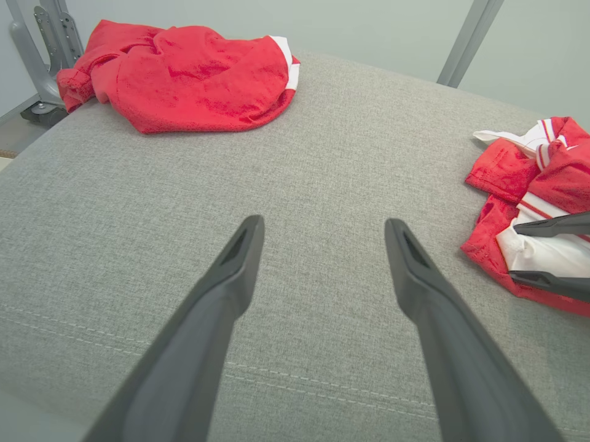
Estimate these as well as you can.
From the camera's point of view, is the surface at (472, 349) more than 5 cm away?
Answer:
Yes
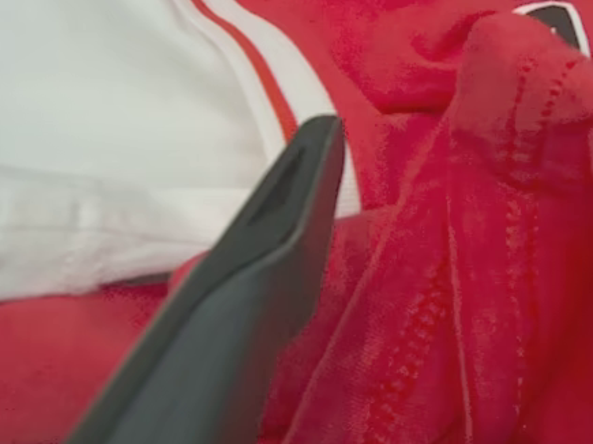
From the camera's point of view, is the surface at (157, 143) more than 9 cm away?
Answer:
Yes
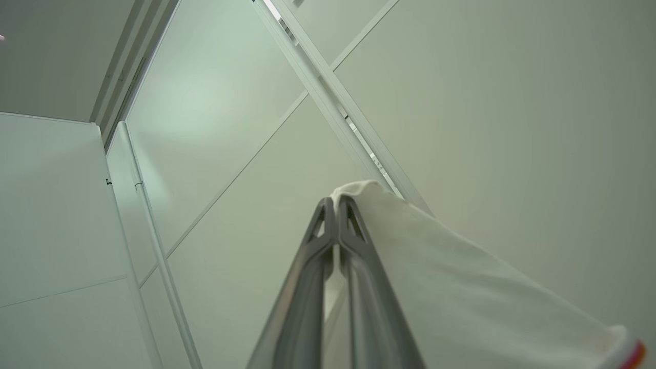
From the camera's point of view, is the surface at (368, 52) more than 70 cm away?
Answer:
No
